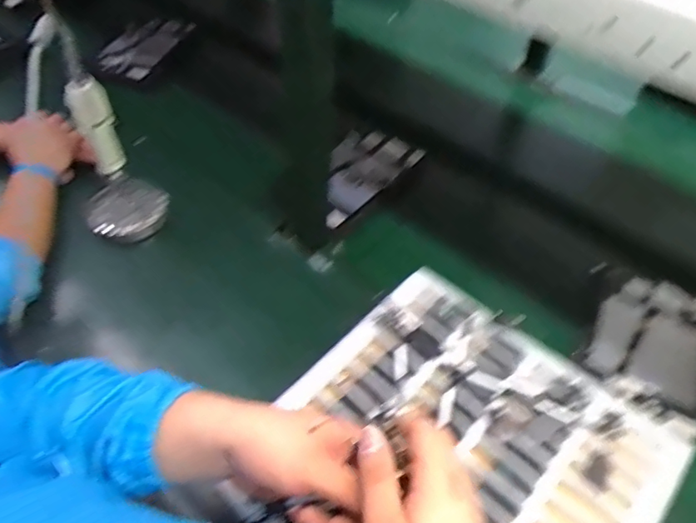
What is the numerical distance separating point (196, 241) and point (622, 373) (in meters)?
0.626

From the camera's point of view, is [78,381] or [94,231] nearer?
[78,381]

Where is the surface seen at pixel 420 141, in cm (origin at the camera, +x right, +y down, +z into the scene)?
(12.9, -21.3, 95.0)

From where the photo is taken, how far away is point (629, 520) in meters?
0.499

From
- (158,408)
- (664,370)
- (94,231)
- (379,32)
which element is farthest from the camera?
(379,32)

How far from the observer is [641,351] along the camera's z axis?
714 mm

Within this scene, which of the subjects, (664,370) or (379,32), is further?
(379,32)

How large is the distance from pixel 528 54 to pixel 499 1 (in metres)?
0.818

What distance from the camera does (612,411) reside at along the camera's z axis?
55.7cm

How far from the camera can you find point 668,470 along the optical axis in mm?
521

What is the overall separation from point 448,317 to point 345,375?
14.0cm

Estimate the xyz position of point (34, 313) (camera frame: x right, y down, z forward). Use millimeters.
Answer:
(-410, 68, 702)

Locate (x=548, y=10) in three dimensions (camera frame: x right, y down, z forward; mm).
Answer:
(153, -191, 409)

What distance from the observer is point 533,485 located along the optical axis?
1.689 ft

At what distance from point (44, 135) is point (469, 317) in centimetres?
74.8

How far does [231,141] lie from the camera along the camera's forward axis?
127.0 centimetres

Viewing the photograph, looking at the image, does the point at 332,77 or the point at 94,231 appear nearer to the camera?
the point at 94,231

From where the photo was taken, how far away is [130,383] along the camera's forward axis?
1.369 ft

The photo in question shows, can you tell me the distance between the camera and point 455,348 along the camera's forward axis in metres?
0.605

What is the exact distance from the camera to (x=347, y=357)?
0.606m

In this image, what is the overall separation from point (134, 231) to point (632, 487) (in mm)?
722

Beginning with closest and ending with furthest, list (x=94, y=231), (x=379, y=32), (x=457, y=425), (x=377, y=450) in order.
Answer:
1. (x=377, y=450)
2. (x=457, y=425)
3. (x=94, y=231)
4. (x=379, y=32)

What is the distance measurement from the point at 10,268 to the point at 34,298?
0.049 metres
